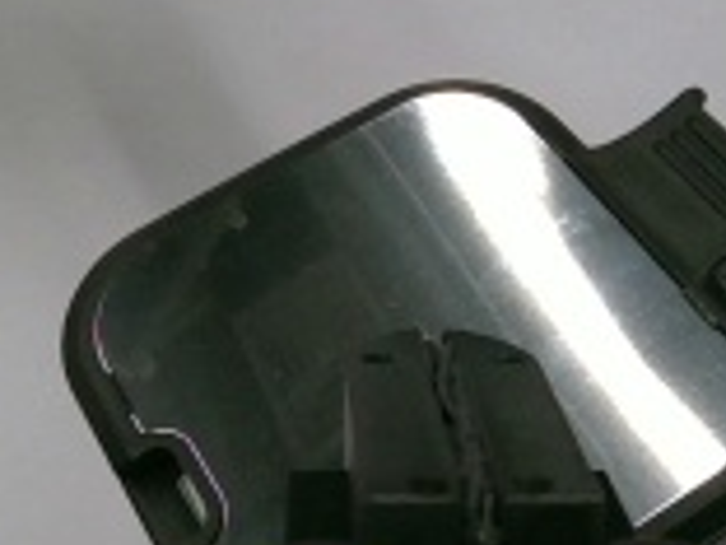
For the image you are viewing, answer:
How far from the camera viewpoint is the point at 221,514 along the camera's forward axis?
9.8 centimetres

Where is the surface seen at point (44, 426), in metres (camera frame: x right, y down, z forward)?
(-0.070, 0.034, 0.219)

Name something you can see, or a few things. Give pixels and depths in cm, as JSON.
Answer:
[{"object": "lid", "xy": [458, 253], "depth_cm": 13.1}]

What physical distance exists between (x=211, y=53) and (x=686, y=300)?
0.18 meters

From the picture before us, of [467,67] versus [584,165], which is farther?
[467,67]

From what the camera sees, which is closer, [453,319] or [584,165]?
[453,319]

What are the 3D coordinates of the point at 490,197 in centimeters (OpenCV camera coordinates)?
(1.7, -1.0, 13.5)

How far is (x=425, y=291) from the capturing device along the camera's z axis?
0.394 feet

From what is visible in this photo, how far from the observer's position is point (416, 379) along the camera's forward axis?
0.10m

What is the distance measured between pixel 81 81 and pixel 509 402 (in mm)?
213

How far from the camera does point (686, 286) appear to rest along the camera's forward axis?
0.12m

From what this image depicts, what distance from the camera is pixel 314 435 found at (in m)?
0.10

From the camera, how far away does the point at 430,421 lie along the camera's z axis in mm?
88

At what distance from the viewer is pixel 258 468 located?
0.10 meters

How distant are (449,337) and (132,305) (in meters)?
0.05

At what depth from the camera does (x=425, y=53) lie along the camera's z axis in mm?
269
